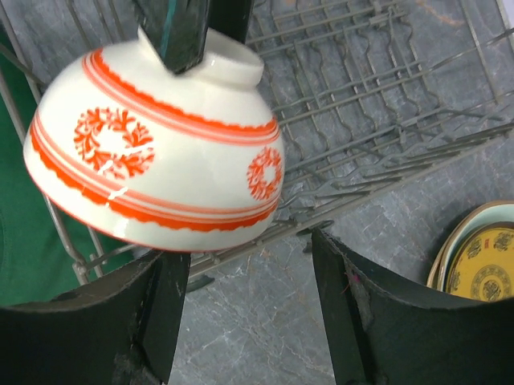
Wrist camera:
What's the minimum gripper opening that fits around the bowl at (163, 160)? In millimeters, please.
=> About 88 mm across.
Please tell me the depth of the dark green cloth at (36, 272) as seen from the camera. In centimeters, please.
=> I'd estimate 23.1 cm.
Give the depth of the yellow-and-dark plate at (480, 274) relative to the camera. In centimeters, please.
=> About 33.0 cm.
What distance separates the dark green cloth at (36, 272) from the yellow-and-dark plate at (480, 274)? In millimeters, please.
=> Around 415 mm, point to point.
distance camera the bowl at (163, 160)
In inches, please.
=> It's 3.8 in away.
